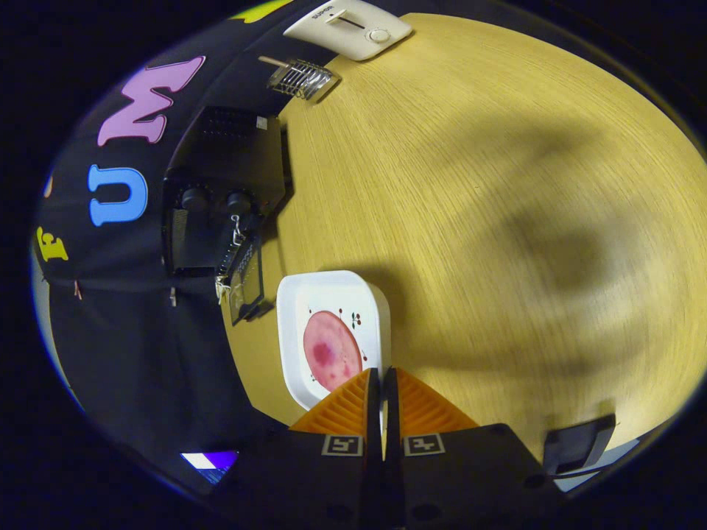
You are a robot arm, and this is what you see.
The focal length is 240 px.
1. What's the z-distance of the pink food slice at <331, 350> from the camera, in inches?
Approximately 7.9 inches.
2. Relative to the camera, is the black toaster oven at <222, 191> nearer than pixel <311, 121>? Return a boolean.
true
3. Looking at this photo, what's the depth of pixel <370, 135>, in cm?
About 22.6 centimetres from the camera.
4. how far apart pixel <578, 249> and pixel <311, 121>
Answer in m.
Roughly 0.410 metres in a straight line.
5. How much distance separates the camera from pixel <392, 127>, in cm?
Close to 20.6 centimetres.
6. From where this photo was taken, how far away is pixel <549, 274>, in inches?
It's roughly 4.5 inches from the lens.
